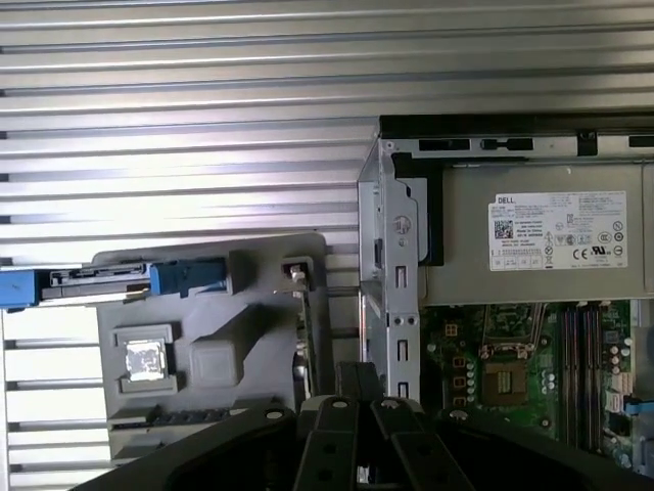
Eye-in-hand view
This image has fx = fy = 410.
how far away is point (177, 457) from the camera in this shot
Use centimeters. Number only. 8.5
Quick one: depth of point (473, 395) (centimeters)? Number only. 36.6
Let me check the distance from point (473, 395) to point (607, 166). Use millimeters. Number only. 230
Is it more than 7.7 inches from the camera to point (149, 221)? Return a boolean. true
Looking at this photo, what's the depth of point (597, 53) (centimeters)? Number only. 37.6
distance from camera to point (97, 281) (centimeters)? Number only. 22.8
